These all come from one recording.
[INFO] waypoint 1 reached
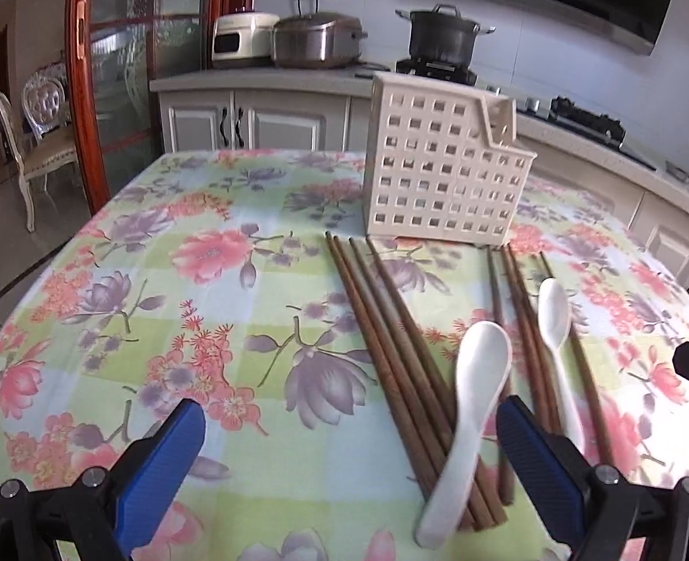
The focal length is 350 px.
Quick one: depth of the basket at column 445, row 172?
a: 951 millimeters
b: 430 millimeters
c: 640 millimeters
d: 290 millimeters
d
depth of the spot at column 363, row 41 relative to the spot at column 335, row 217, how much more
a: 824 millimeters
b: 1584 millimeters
a
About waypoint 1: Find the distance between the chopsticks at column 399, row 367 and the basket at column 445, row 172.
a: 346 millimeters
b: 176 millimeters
b
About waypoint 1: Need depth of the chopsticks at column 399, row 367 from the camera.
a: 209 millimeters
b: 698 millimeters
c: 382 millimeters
a
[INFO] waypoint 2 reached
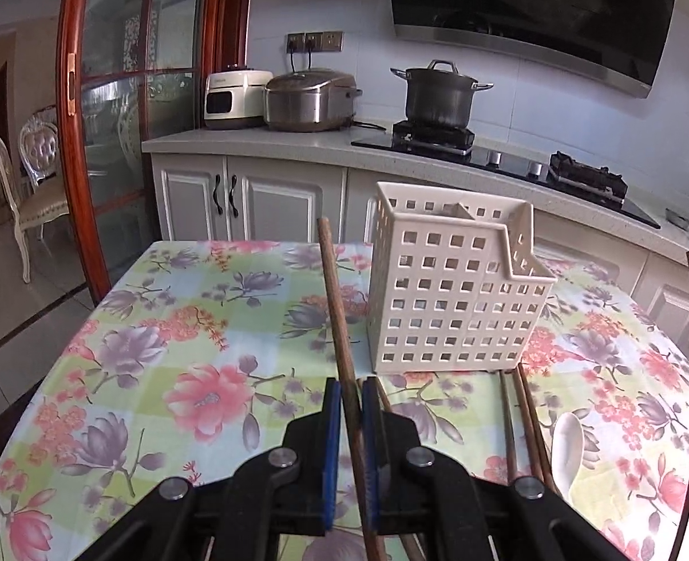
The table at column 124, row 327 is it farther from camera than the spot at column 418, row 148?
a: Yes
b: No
b
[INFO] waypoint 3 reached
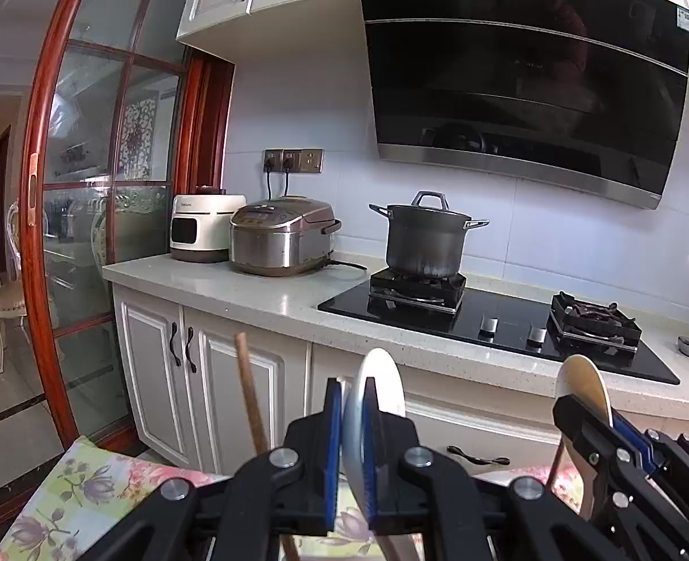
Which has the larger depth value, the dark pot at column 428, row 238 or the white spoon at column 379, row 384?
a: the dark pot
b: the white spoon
a
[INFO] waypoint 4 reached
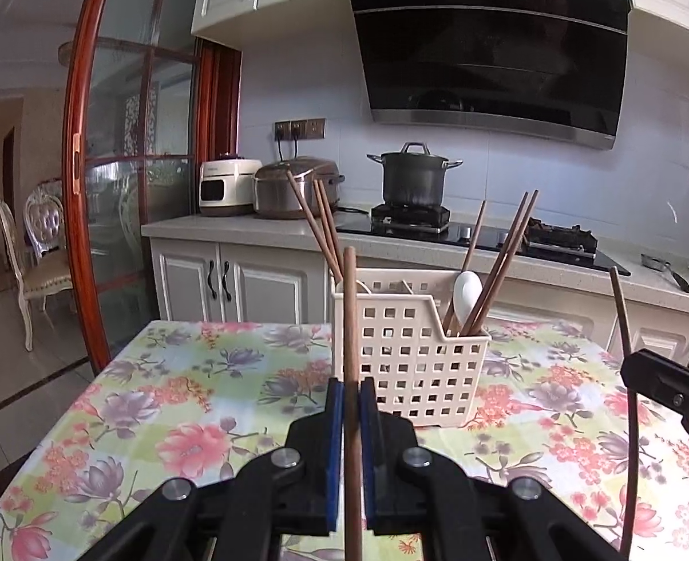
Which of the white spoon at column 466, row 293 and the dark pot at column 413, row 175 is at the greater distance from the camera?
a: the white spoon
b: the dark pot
b
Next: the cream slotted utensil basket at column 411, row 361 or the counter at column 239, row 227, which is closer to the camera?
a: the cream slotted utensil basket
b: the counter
a
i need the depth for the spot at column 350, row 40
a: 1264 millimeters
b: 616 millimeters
a
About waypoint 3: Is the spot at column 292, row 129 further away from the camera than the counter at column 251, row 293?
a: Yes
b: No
a
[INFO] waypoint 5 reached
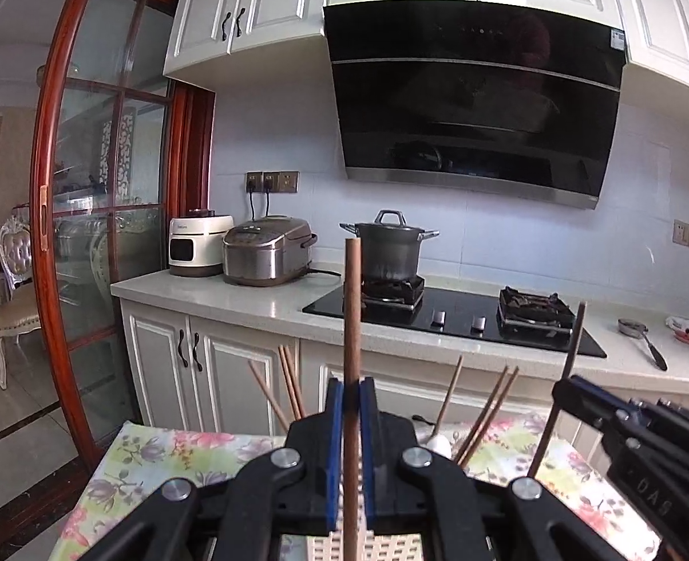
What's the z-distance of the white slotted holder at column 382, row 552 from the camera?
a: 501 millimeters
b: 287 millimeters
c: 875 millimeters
b
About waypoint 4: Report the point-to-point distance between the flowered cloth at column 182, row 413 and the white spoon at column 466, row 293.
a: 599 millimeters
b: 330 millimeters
b
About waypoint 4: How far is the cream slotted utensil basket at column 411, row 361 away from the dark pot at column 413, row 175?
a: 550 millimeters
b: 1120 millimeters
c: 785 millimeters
c
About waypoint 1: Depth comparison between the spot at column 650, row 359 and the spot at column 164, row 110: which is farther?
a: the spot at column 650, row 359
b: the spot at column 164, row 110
b
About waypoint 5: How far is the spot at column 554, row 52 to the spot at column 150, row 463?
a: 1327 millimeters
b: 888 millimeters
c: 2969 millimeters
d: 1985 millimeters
a
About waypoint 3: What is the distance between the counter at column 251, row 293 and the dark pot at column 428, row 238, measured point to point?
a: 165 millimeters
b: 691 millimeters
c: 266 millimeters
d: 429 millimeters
d
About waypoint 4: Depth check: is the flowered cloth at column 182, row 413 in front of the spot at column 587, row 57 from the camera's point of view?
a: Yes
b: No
a
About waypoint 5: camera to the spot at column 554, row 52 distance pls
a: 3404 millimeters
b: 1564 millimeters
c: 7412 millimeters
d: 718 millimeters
d
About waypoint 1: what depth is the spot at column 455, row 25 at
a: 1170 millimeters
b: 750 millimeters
b
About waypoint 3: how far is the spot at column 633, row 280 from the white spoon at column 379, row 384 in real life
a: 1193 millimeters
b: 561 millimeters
a
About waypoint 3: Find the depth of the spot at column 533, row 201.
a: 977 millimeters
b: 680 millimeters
a
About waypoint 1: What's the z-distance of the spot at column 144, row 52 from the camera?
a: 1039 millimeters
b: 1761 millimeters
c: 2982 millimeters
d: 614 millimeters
a
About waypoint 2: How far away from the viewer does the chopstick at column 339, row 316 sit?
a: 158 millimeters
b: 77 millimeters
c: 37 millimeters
a
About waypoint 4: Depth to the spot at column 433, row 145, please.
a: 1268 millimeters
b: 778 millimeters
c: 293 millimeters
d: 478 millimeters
a
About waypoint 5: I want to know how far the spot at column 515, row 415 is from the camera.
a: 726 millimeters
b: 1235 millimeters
a
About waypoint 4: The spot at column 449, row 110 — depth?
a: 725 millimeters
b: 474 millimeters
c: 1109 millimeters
c
